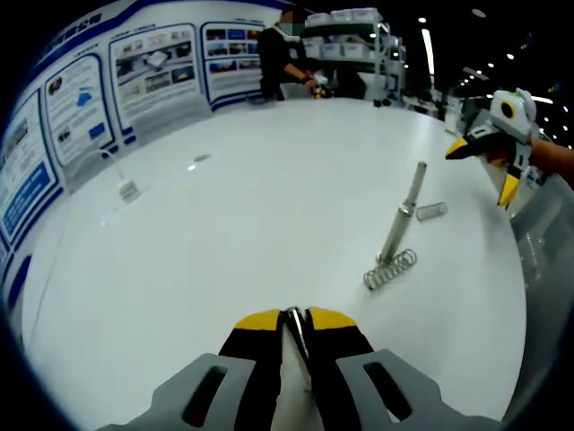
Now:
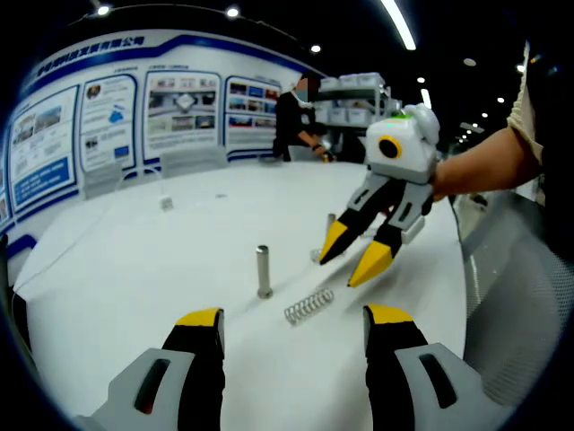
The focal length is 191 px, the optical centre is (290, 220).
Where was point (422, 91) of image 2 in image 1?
[423, 30]
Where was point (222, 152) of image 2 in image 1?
[205, 101]
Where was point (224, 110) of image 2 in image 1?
[203, 58]
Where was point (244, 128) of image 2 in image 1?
[228, 73]
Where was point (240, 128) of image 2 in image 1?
[224, 73]
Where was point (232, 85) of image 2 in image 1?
[209, 32]
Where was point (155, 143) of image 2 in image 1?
[131, 110]
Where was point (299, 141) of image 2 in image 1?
[288, 76]
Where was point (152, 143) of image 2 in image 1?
[128, 111]
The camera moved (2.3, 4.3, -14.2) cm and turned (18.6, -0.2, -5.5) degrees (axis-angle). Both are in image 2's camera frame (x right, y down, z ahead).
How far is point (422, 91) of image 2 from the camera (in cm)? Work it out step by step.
In image 1: (423, 30)
Lens distortion: too large to triangulate
Depth ≈ 298.0 cm
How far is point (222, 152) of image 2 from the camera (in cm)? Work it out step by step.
In image 1: (205, 101)
Lens distortion: too large to triangulate
Depth ≈ 111.8 cm
